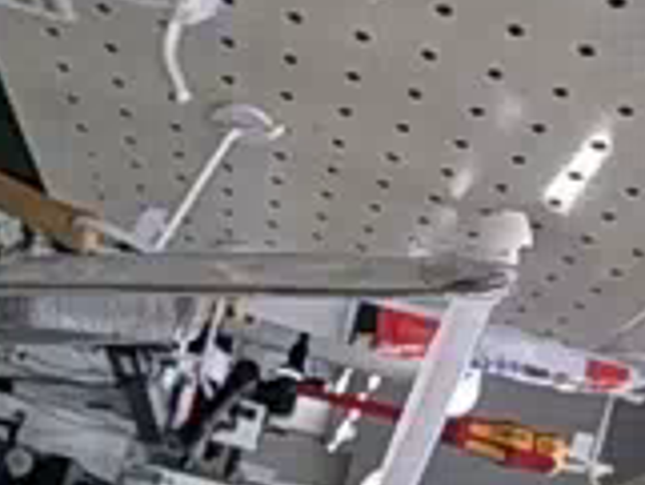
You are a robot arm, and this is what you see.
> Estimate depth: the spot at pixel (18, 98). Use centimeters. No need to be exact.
49 cm.
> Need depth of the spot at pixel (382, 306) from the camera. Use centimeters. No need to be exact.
40 cm.
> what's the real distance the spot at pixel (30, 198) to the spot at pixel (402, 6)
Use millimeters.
192 mm.
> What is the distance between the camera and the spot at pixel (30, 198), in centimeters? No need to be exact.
41 cm.
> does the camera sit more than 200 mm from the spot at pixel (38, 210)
Yes.
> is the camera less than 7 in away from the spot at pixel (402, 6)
No.
